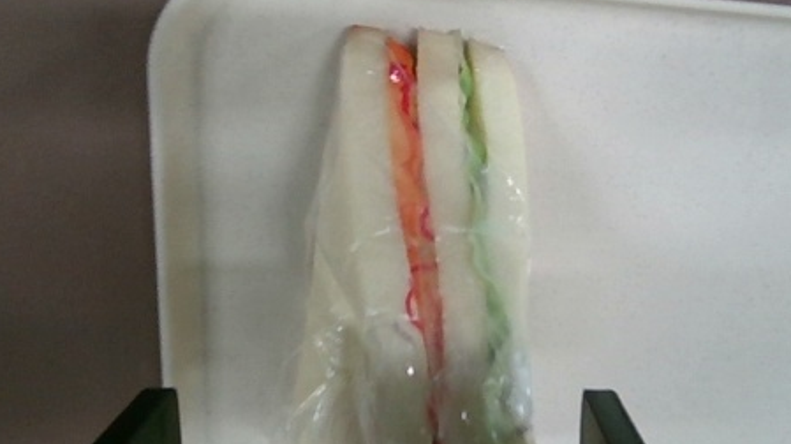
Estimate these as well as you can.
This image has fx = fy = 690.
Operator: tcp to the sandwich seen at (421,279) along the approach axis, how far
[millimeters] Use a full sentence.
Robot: Depth-wise, along the approach, the sandwich seen at (421,279) lies in front of the fingers by 7 millimeters.
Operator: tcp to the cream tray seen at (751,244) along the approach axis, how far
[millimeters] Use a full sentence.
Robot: Depth-wise, along the approach, the cream tray seen at (751,244) lies in front of the fingers by 70 millimeters.
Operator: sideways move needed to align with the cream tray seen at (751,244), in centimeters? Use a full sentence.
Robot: Centering the tool tip on the cream tray seen at (751,244) calls for a sideways translation of 11.9 centimeters to the right.
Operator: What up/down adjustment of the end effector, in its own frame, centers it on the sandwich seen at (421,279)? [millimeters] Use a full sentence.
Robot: The up/down move of the end effector in its own frame that lines it up with the sandwich seen at (421,279) is 28 millimeters up.
